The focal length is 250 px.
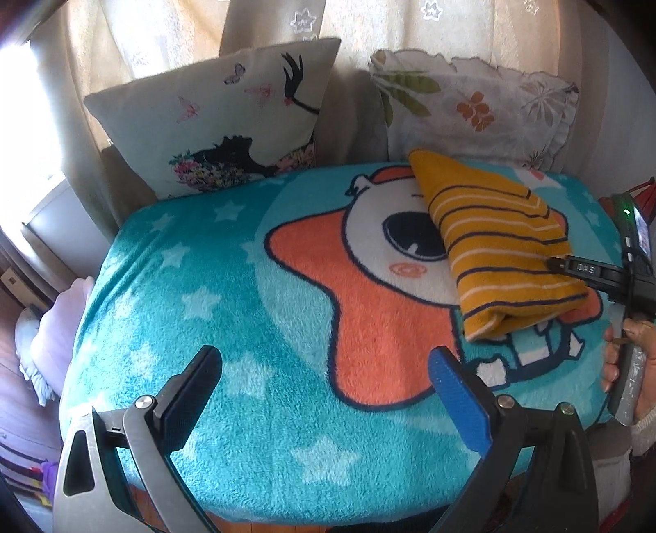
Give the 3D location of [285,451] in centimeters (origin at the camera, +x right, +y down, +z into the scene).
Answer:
(-3.7, 16.1, 18.7)

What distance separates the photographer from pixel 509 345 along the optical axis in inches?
8.58

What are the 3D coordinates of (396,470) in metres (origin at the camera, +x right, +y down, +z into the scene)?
(0.062, 0.170, 0.165)

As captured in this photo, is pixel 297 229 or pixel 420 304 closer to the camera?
pixel 420 304

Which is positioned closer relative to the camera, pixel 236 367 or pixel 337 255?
pixel 236 367

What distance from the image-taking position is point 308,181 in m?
0.407

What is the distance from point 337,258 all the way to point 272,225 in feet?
0.372

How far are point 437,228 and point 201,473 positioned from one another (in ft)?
1.354

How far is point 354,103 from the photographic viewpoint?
0.367 meters

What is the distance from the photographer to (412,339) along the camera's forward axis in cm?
23.9

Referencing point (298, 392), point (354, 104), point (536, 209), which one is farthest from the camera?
point (354, 104)

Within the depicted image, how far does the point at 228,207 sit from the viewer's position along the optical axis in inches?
15.43

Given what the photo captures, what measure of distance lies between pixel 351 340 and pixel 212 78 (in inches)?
13.64

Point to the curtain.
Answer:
(267, 24)

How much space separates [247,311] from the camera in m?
0.278

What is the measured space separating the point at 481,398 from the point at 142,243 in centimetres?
49.2

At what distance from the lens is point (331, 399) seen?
0.215 metres

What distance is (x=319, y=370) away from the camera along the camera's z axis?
23.3cm
